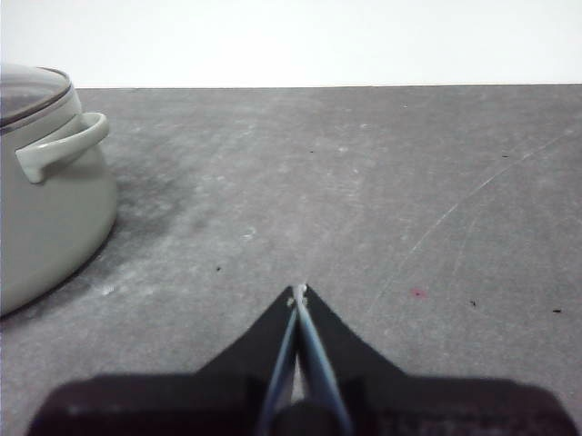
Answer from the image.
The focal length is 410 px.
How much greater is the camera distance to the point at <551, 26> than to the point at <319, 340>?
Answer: 53.6 cm
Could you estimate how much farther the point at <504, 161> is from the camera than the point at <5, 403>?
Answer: 21.2 cm
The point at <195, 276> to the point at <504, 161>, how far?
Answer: 35.4 cm
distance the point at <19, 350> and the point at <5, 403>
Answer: 4.3 cm
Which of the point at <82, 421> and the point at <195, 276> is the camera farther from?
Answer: The point at <195, 276>
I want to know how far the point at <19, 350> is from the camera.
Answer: 28.0 cm
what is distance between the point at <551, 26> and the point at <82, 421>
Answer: 77.8 cm
